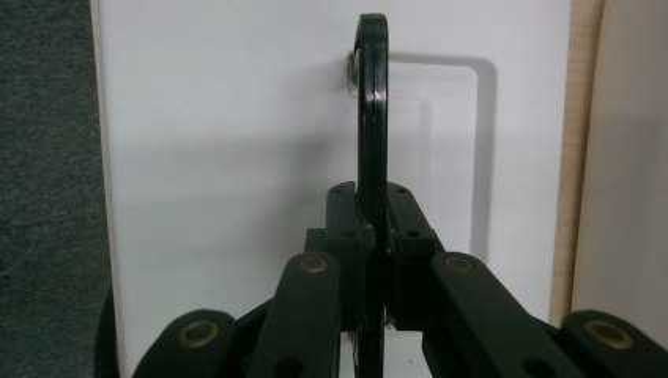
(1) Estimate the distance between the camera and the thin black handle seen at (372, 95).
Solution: Approx. 3.4 in
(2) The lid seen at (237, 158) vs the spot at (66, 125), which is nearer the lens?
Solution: The lid seen at (237, 158)
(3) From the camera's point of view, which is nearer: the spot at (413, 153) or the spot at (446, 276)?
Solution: The spot at (446, 276)
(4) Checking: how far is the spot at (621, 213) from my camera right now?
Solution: Approx. 6.4 in
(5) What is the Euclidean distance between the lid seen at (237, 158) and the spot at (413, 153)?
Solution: Approx. 3.4 in
